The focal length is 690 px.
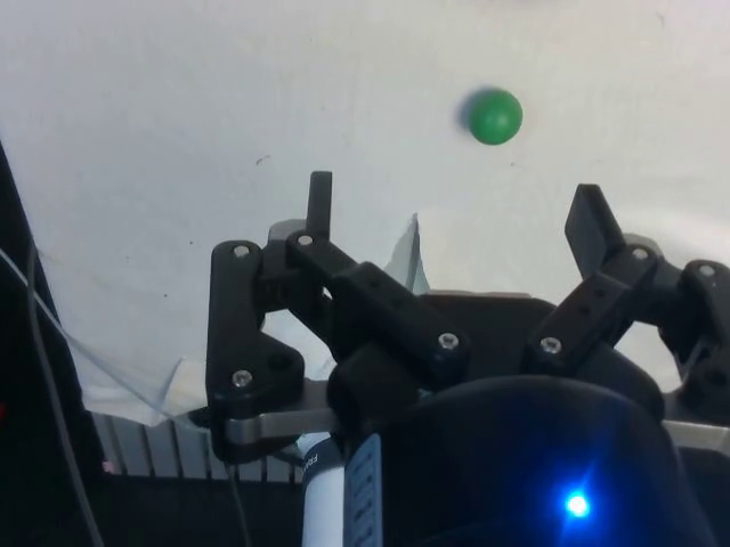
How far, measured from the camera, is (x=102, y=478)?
100.8 cm

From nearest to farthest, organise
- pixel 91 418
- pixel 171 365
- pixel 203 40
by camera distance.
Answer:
pixel 203 40 < pixel 171 365 < pixel 91 418

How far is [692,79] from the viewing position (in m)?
0.560

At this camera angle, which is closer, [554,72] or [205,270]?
[554,72]

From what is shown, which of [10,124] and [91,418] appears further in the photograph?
[91,418]

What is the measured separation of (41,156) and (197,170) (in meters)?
0.136

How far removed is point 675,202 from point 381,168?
0.903 feet

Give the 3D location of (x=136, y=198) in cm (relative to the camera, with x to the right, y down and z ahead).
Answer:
(-21.6, -8.2, 65.3)

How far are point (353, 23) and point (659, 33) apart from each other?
234 millimetres

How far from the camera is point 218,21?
53.1cm

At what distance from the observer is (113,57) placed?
553mm

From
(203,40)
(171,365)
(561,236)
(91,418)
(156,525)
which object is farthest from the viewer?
(156,525)

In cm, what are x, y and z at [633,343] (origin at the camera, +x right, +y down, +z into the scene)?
(30.4, 6.6, 79.7)

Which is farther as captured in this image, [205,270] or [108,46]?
[205,270]

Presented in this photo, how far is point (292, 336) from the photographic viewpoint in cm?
79.0

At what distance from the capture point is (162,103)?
22.88 inches

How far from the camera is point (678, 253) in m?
0.693

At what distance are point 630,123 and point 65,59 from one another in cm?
46.4

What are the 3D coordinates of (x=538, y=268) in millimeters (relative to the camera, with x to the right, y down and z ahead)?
(175, -18, 710)

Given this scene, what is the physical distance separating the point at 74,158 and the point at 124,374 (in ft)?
1.025

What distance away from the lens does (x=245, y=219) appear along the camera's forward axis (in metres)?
0.669

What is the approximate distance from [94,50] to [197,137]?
0.339 feet

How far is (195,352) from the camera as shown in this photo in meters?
0.813
